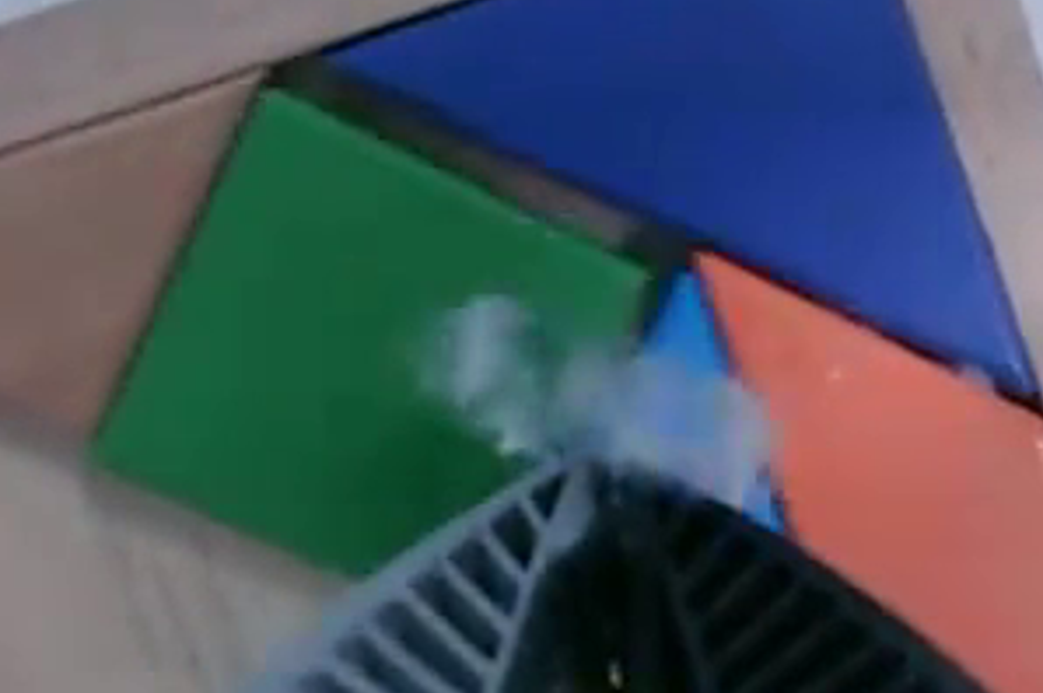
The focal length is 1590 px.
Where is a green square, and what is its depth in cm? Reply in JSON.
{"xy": [274, 407], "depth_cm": 12.3}
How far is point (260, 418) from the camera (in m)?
0.123
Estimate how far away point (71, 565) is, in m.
0.128
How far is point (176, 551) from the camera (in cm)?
12.8
